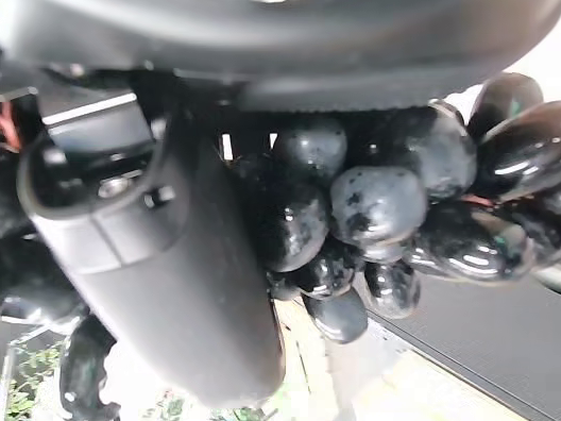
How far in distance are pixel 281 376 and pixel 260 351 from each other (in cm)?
2.0

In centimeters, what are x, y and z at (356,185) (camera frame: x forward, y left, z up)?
(7.7, -1.7, 0.6)

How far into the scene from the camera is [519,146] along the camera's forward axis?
0.269 ft

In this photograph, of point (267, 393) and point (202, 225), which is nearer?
point (202, 225)

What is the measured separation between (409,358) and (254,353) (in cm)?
57.3

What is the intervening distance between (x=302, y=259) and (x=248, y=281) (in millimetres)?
17

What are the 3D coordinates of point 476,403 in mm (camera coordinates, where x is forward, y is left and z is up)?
(464, -282, -279)

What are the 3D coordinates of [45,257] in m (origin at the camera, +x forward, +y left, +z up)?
(0.076, 0.060, -0.012)

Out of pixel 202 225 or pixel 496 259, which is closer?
pixel 202 225

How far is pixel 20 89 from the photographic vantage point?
2.18 inches

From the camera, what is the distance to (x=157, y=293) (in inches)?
2.28

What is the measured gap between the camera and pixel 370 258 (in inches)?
3.79

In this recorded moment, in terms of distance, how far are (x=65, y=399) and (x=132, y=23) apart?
0.103 m

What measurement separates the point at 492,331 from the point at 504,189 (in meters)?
0.586

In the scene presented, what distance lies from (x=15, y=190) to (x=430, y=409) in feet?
1.902

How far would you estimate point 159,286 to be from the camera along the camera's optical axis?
0.188ft

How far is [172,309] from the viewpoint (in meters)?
0.061

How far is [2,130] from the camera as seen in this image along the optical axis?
0.208 ft

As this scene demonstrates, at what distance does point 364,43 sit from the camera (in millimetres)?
46

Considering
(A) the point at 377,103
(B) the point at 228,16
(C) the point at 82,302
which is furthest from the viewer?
(C) the point at 82,302

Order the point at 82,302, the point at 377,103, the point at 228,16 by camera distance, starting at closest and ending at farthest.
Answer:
the point at 228,16
the point at 377,103
the point at 82,302

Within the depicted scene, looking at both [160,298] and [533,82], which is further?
[533,82]

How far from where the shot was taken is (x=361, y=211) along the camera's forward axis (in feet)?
0.254
